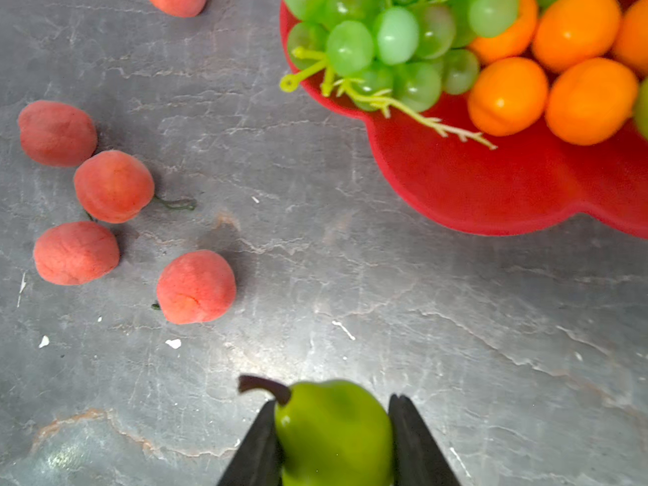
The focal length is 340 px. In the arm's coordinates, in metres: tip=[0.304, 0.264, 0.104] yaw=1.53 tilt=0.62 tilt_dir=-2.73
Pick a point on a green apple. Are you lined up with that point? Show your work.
Green apple: at (334, 448)
Where the gripper would land if lowered straight down: (331, 414)
Gap right in the image ≈ 0.007 m
Gap up in the image ≈ 0.002 m
Image right, in the arm's axes = (cos(yaw), sin(yaw)) = (cos(1.53), sin(1.53)) = (0.041, 0.999)
Image up, in the arm's axes = (-sin(yaw), cos(yaw)) = (-0.999, 0.041)
Move = gap right * image right + gap up * image up = 0.007 * (0.041, 0.999) + 0.002 * (-0.999, 0.041) = (-0.002, 0.007) m
New position = tip + move = (0.304, 0.264) + (-0.002, 0.007) = (0.302, 0.271) m
Length of the move = sqrt((-0.002)^2 + 0.007^2) = 0.007 m
Lined up (within 0.02 m)? 0.007 < 0.02, so yes
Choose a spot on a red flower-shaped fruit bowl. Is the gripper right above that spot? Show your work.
Red flower-shaped fruit bowl: at (592, 196)
Where the gripper would land if lowered straight down: (331, 414)
Gap right in the image ≈ 0.085 m
Gap up in the image ≈ 0.062 m
Image right, in the arm's axes = (cos(yaw), sin(yaw)) = (cos(1.53), sin(1.53)) = (0.041, 0.999)
Image up, in the arm's axes = (-sin(yaw), cos(yaw)) = (-0.999, 0.041)
Move = gap right * image right + gap up * image up = 0.085 * (0.041, 0.999) + 0.062 * (-0.999, 0.041) = (-0.058, 0.087) m
New position = tip + move = (0.304, 0.264) + (-0.058, 0.087) = (0.246, 0.351) m
Length of the move = sqrt((-0.058)^2 + 0.087^2) = 0.105 m
Lined up (within 0.02 m)? 0.105 >= 0.02, so no
